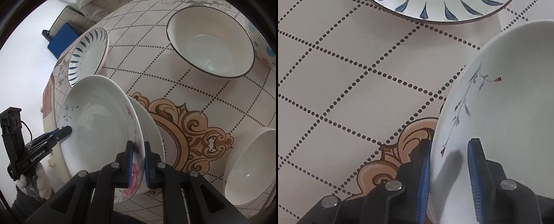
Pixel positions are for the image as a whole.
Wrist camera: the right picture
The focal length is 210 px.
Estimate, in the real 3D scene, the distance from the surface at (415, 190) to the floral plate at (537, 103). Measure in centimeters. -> 11.6
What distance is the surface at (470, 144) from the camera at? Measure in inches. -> 4.2
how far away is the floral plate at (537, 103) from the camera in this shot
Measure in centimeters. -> 14.1
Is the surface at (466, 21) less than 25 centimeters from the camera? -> yes
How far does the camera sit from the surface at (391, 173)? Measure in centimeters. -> 17.9
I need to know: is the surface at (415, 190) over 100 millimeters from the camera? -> no
